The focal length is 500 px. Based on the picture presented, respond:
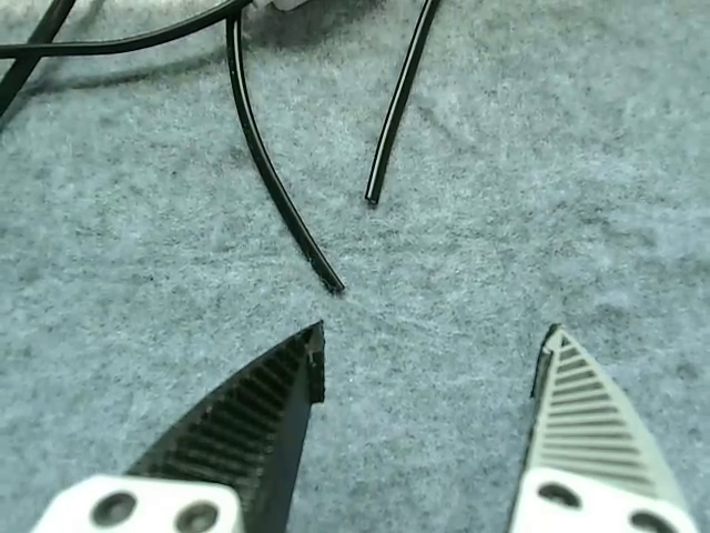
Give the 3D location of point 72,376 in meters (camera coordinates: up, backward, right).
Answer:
(-0.032, -0.149, -0.083)

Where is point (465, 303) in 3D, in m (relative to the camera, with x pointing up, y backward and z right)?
(-0.011, -0.158, 0.035)

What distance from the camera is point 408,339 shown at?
15.5 centimetres

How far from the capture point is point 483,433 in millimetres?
152

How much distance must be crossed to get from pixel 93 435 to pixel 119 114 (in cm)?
9.9

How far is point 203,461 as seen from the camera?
3.28 inches

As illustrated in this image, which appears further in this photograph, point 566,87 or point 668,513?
point 566,87

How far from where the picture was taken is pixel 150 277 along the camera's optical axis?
15.4cm

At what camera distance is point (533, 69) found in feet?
0.562

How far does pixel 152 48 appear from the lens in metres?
0.165

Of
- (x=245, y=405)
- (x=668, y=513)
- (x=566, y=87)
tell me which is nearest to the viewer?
(x=668, y=513)

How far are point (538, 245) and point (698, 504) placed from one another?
3.61 inches

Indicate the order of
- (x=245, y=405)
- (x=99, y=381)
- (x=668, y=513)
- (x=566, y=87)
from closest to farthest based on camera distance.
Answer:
1. (x=668, y=513)
2. (x=245, y=405)
3. (x=99, y=381)
4. (x=566, y=87)

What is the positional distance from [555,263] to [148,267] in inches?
5.04

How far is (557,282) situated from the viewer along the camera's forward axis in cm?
16.0

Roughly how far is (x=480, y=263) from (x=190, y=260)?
0.300 feet

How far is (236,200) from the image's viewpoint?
159mm

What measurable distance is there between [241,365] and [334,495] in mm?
47

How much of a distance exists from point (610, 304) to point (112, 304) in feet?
0.508

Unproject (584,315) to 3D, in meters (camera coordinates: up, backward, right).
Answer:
(-0.015, -0.159, 0.072)

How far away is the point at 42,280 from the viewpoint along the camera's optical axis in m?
0.153

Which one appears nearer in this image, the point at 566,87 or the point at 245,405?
the point at 245,405
